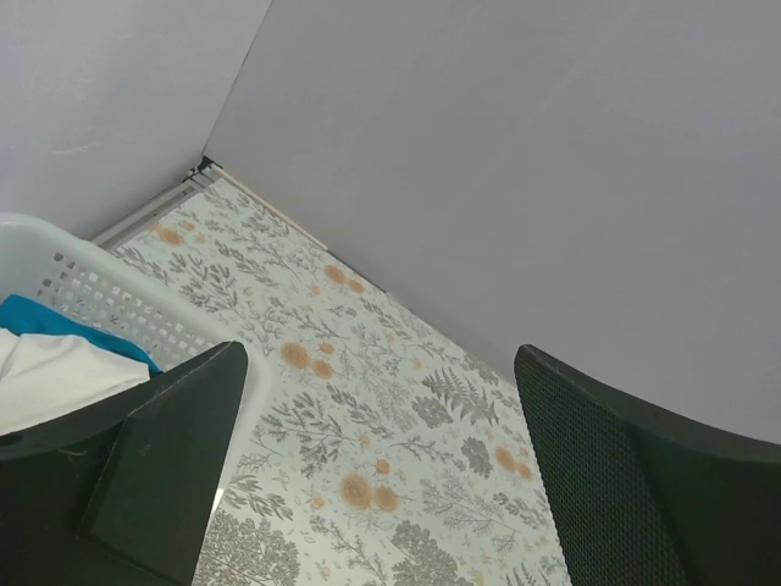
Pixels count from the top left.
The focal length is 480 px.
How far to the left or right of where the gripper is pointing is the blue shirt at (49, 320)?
11.0 in to the left.
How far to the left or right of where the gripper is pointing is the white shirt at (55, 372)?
8.7 in to the left.
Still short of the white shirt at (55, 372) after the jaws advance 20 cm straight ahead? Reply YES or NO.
NO.
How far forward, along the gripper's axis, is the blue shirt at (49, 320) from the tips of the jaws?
6.1 in.
